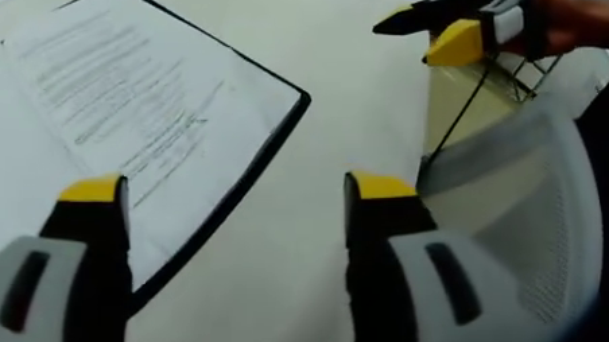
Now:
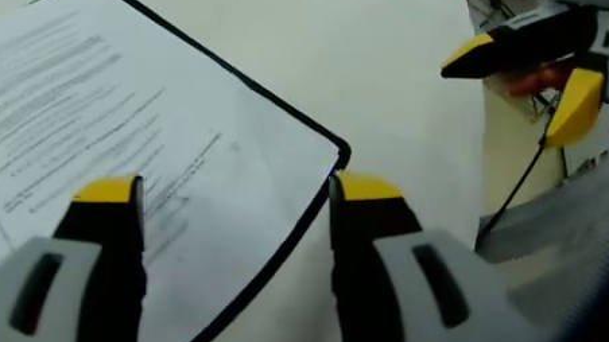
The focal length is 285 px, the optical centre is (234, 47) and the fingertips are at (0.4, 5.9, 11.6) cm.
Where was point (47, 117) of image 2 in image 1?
[103, 81]
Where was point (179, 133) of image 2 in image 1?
[196, 83]
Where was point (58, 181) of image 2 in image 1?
[116, 120]
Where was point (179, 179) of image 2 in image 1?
[197, 111]
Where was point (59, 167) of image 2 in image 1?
[117, 111]
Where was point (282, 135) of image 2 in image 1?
[262, 85]
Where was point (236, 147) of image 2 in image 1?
[234, 89]
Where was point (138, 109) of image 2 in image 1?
[167, 72]
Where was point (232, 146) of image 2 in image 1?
[231, 88]
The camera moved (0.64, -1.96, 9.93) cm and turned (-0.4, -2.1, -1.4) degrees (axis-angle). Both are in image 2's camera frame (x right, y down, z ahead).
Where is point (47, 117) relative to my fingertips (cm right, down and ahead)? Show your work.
Same point in image 1: (103, 81)
Lens distortion: too large to triangulate
Depth by eye ~ 15.4 cm
Right of the camera ~ -12.3 cm
Down from the camera ~ 4.6 cm
From the fingertips = (right, down, depth) - fingertips = (-12.3, 4.6, 15.4) - (0.4, 5.9, 11.6) = (-12.7, -1.3, 3.8) cm
Is that point where the fingertips would close? no
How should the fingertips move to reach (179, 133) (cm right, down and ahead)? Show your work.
Same point in image 1: (196, 83)
Lens distortion: too large to triangulate
Depth by eye ~ 16.4 cm
Right of the camera ~ -3.3 cm
Down from the camera ~ 5.2 cm
From the fingertips = (right, down, depth) - fingertips = (-3.3, 5.2, 16.4) - (0.4, 5.9, 11.6) = (-3.7, -0.7, 4.8) cm
Is that point where the fingertips would close? no
